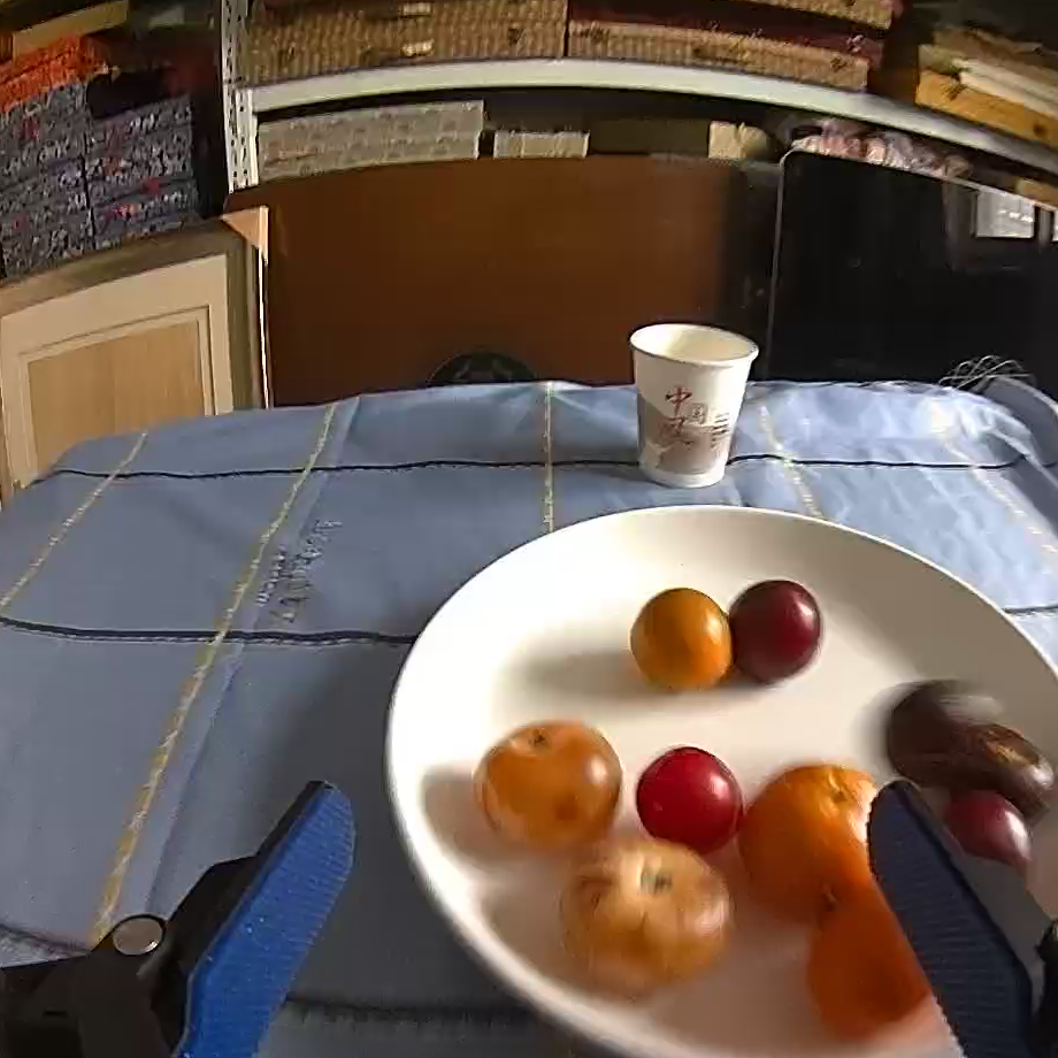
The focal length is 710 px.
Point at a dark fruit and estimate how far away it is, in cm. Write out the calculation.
Pixel: (775, 620)
Opposite edges: (770, 580), (782, 679)
Span in pixels = sqrt((782 - 770)^2 + (679 - 580)^2) = 100 px
True span ≈ 3.8 cm
Distance = focal length * true span / span in pixels = 710 * 3.8 / 100 = 27.0 cm
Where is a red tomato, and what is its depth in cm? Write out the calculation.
Pixel: (685, 791)
Opposite edges: (638, 780), (741, 814)
Span in pixels = sqrt((741 - 638)^2 + (814 - 780)^2) = 108 px
True span ≈ 3.2 cm
Distance = focal length * true span / span in pixels = 710 * 3.2 / 108 = 21.0 cm
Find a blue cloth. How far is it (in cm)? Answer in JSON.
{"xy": [181, 626], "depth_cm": 29.8}
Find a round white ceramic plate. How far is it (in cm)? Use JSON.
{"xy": [533, 636], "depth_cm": 27.9}
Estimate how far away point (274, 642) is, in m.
0.294
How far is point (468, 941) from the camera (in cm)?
16.1
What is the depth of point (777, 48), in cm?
90.5
